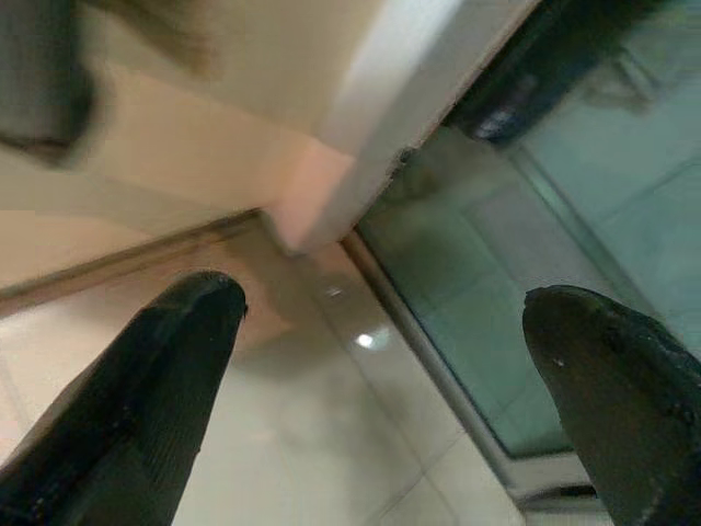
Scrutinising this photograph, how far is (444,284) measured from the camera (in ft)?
3.341

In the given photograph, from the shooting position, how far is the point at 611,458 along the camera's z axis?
7.6 cm

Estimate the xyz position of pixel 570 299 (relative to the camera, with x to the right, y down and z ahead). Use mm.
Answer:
(41, 8, 83)

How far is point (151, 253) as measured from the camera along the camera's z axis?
827 mm

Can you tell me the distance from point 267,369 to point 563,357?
790 mm

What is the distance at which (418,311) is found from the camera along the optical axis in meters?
1.073

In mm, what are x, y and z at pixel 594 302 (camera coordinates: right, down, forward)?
(43, 8, 79)

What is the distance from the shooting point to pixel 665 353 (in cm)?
6.6

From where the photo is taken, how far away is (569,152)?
797mm

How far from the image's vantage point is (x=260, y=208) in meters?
0.932

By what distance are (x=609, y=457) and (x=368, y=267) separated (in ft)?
3.029

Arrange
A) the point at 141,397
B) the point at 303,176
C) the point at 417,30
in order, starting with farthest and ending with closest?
the point at 303,176
the point at 417,30
the point at 141,397

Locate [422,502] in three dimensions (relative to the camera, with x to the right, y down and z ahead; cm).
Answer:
(13.6, 46.7, 84.9)

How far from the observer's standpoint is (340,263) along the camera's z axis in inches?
38.53

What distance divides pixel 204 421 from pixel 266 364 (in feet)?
2.544

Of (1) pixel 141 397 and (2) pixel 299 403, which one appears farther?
(2) pixel 299 403

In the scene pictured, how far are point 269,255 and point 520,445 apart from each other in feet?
2.277

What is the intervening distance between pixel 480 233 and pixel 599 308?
2.856 feet

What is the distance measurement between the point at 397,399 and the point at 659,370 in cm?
89.0

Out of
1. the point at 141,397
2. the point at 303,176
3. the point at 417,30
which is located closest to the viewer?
the point at 141,397

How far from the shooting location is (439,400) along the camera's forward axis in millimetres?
954

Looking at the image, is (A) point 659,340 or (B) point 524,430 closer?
(A) point 659,340
